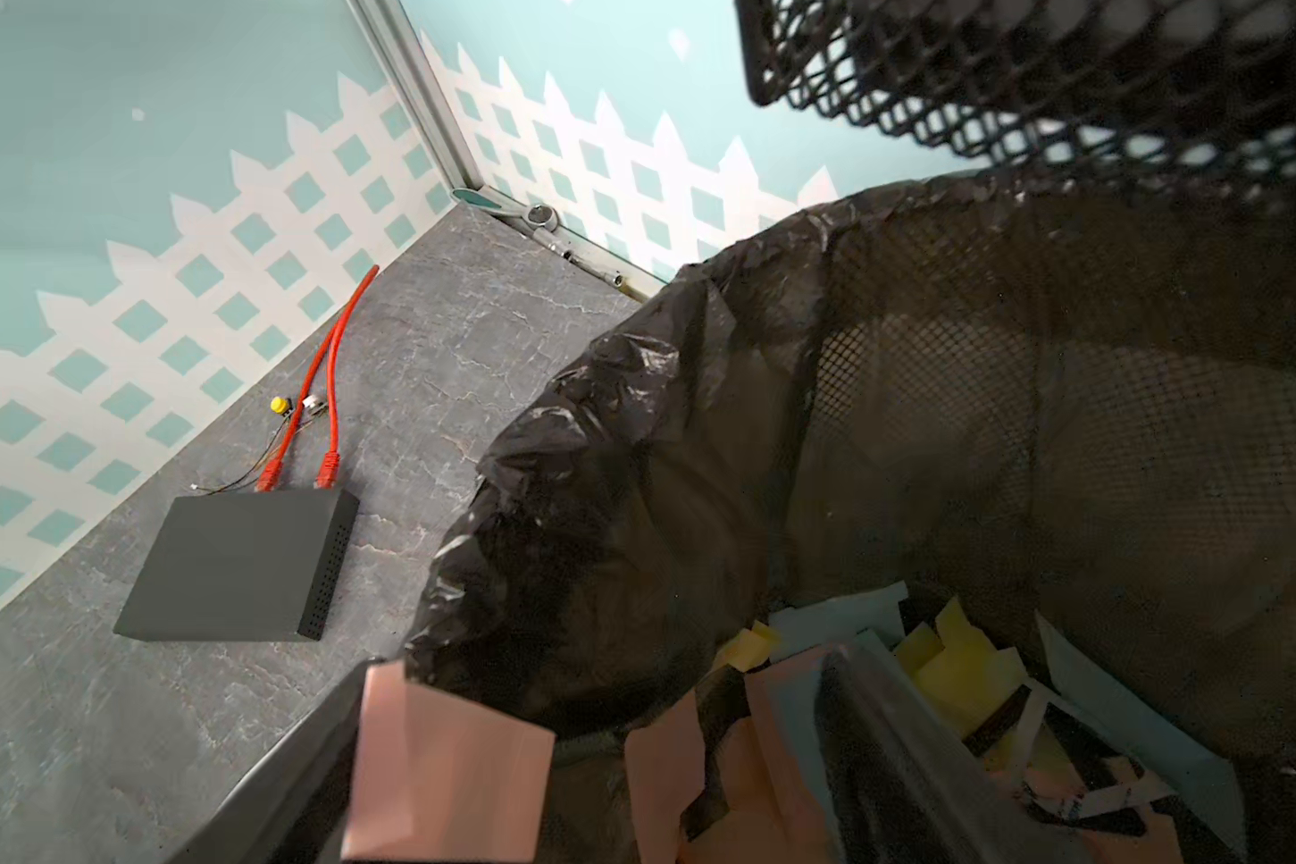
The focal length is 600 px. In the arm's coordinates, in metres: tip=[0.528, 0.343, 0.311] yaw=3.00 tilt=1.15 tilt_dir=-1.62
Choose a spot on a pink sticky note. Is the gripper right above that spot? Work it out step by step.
Pink sticky note: at (664, 748)
Going straight down, the gripper lands at: (715, 819)
Error right in the image ≈ -0.013 m
Error up in the image ≈ 0.016 m
Image right, in the arm's axes = (cos(yaw), sin(yaw)) = (cos(3.00), sin(3.00)) = (-0.990, 0.141)
Image up, in the arm's axes = (-sin(yaw), cos(yaw)) = (-0.141, -0.990)
Move = error right × image right + error up × image up = -0.013 × (-0.990, 0.141) + 0.016 × (-0.141, -0.990) = (0.011, -0.018) m
New position = tip + move = (0.528, 0.343) + (0.011, -0.018) = (0.539, 0.325) m
Length of the move = √(0.011² + (-0.018)²) = 0.021 m
Lined up (within 0.02 m)? 0.021 ≥ 0.02, so no
